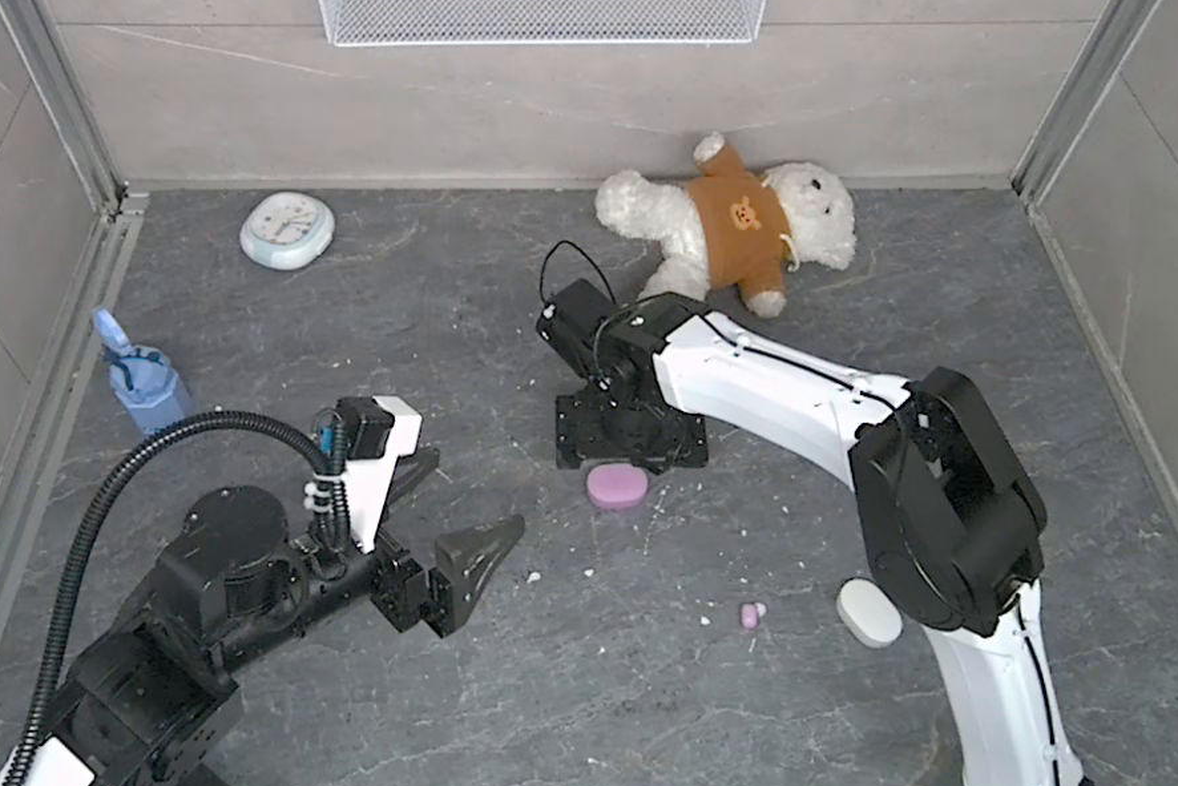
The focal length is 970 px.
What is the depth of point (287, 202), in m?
1.173
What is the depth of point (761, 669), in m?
0.857
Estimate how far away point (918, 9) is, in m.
1.080
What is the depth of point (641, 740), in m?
0.822
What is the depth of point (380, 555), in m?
0.602
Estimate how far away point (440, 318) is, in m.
1.107
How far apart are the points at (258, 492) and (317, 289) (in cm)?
59.8
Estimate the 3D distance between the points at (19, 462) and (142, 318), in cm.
19.7
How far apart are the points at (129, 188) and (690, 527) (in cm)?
83.4
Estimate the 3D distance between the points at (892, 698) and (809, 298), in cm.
43.8
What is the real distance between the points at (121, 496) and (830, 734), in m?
0.633
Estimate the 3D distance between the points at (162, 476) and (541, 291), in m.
0.451
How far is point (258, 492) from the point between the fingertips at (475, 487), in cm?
18.5
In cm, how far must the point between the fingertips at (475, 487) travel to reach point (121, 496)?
26.5
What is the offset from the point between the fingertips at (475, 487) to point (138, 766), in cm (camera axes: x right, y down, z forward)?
-16.3, 10.0, -19.5
